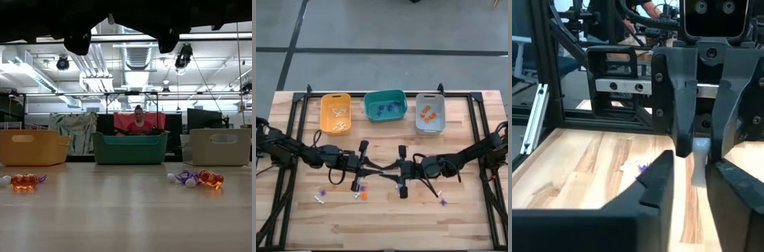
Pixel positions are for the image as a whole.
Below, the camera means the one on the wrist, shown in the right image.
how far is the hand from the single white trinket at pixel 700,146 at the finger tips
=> about 0.4 in
